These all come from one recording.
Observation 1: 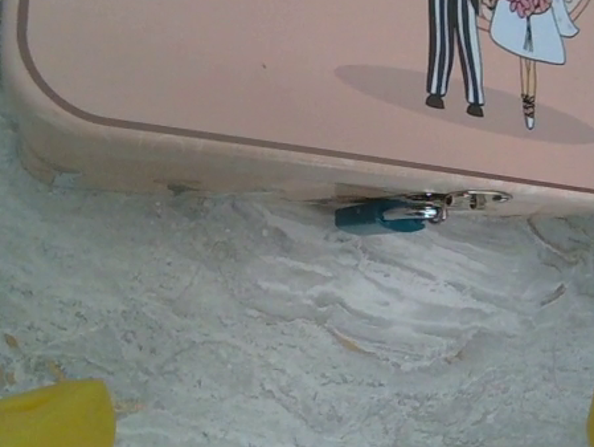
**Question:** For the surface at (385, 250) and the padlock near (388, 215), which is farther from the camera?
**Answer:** For the surface at (385, 250) versus the padlock near (388, 215), the deeper object is the surface at (385, 250).

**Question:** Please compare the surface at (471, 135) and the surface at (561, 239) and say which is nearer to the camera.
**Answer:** Measured from the camera, the closer of the surface at (471, 135) and the surface at (561, 239) is the surface at (471, 135).

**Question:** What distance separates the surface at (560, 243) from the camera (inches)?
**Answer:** The estimated depth of the surface at (560, 243) from the camera is 11.2 in.

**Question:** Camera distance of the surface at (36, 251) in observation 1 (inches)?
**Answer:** From where the picture was taken, the surface at (36, 251) in observation 1 is about 6.5 in away.

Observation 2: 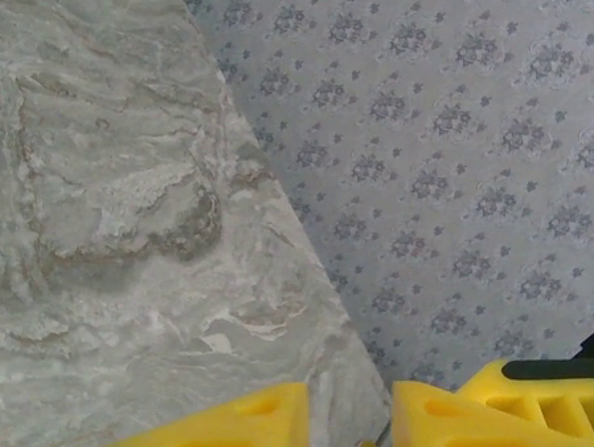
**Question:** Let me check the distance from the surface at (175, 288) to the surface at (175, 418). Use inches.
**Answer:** The real-world distance between the surface at (175, 288) and the surface at (175, 418) is approximately 4.5 in.

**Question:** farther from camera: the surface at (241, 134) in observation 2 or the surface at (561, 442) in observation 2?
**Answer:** Of the pair the surface at (241, 134) in observation 2 and the surface at (561, 442) in observation 2, the one farther out is the surface at (241, 134) in observation 2.

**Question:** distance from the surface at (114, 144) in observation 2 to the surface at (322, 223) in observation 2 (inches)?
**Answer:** The surface at (114, 144) in observation 2 and the surface at (322, 223) in observation 2 are 12.9 in apart.

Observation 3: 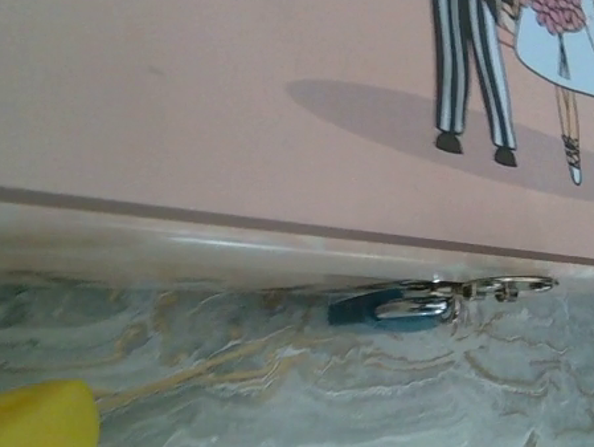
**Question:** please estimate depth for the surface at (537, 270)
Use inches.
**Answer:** From the viewpoint of this photo, the surface at (537, 270) is 3.9 in away.

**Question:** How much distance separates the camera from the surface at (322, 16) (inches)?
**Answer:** The z-distance from the camera to the surface at (322, 16) is 3.1 in.

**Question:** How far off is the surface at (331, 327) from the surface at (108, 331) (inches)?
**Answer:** The surface at (108, 331) and the surface at (331, 327) sit about 2.6 in from each other.

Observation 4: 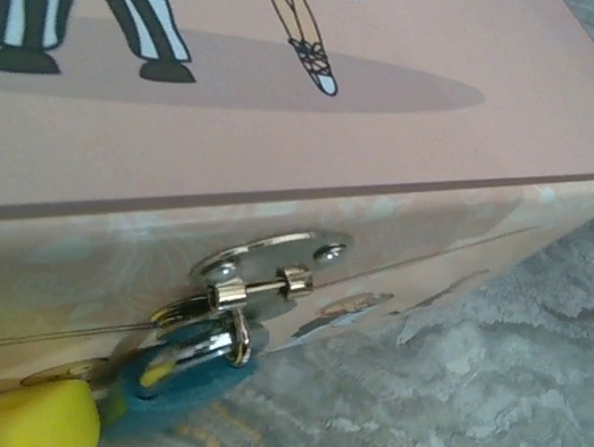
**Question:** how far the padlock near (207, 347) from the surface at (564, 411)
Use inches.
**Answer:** The 3D distance between the padlock near (207, 347) and the surface at (564, 411) comes to 6.2 in.

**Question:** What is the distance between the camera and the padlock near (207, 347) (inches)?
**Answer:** The photo places the padlock near (207, 347) at a depth of 3.3 in.

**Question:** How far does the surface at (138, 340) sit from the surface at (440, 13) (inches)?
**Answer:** Measured in 3D, the distance from the surface at (440, 13) to the surface at (138, 340) is 3.3 in.

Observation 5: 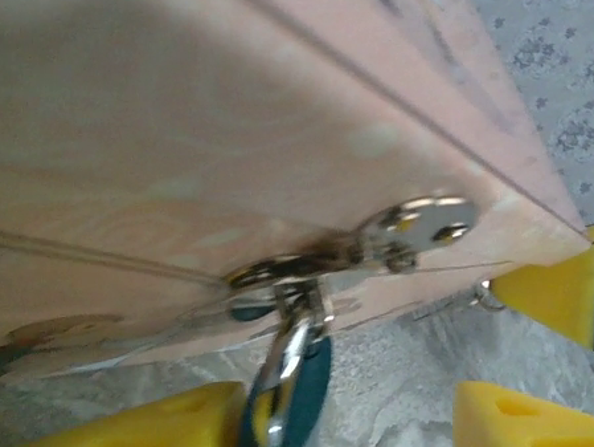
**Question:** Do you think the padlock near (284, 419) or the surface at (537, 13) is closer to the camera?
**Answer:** In the depth comparison of the padlock near (284, 419) and the surface at (537, 13), the closer one is the padlock near (284, 419).

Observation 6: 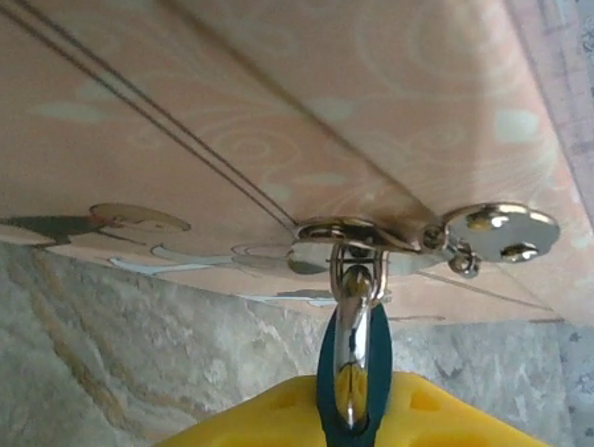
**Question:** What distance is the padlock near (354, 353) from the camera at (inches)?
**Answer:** The distance from the camera to the padlock near (354, 353) is 3.0 in.

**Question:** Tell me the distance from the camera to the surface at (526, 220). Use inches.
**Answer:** The surface at (526, 220) is at a depth of 2.5 in.

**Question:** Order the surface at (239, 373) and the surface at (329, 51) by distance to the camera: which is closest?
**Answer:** Comparing how far the surface at (239, 373) and the surface at (329, 51) are from the camera, the nearer is the surface at (329, 51).

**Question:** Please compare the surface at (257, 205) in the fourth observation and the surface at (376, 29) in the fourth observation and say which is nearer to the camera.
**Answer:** Of the two, the surface at (257, 205) in the fourth observation and the surface at (376, 29) in the fourth observation, the one nearest the camera is the surface at (257, 205) in the fourth observation.

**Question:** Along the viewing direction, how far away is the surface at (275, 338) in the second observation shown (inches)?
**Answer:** From the lens, the surface at (275, 338) in the second observation shown is about 22.2 in away.

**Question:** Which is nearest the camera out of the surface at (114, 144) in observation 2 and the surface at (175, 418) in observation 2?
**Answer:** Between the surface at (114, 144) in observation 2 and the surface at (175, 418) in observation 2, the one more in the foreground is the surface at (175, 418) in observation 2.

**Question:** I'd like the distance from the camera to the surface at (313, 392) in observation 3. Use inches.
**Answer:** The camera sees the surface at (313, 392) in observation 3 at a depth of 6.3 in.

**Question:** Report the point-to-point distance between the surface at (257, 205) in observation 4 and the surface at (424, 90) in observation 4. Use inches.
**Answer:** distance from the surface at (257, 205) in observation 4 to the surface at (424, 90) in observation 4 is roughly 1.7 in

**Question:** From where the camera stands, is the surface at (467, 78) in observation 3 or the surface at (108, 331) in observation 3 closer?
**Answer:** Measured from the camera, the closer of the surface at (467, 78) in observation 3 and the surface at (108, 331) in observation 3 is the surface at (467, 78) in observation 3.

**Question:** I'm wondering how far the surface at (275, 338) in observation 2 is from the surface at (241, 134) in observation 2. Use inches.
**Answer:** The direct distance between the surface at (241, 134) in observation 2 and the surface at (275, 338) in observation 2 works out to 10.6 in.

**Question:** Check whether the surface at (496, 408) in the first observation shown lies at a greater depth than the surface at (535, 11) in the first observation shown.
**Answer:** yes

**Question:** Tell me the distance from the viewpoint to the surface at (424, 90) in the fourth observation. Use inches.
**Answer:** Seen from the camera, the surface at (424, 90) in the fourth observation lies at a depth of 3.5 in.

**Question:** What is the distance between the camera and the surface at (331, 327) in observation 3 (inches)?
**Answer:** The camera sees the surface at (331, 327) in observation 3 at a depth of 6.6 in.

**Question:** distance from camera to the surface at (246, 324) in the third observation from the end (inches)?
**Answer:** The distance between the lens and the surface at (246, 324) in the third observation from the end is 3.4 in.

